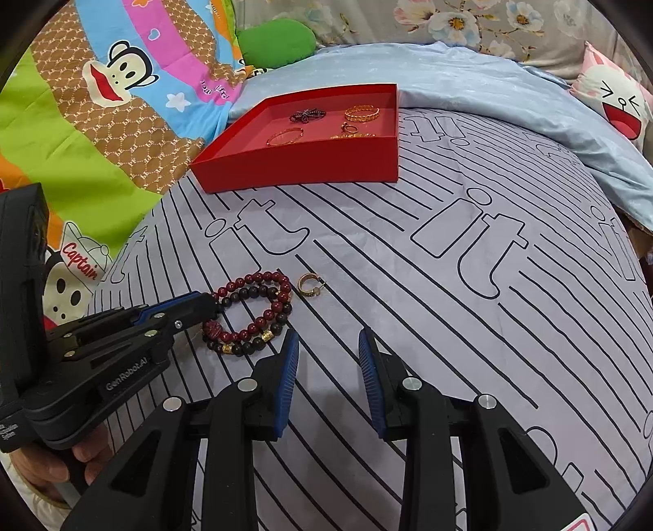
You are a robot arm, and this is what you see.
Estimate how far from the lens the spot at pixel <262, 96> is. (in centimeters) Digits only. 42.4
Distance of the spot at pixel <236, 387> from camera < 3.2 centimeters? no
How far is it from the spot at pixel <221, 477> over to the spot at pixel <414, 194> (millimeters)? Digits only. 236
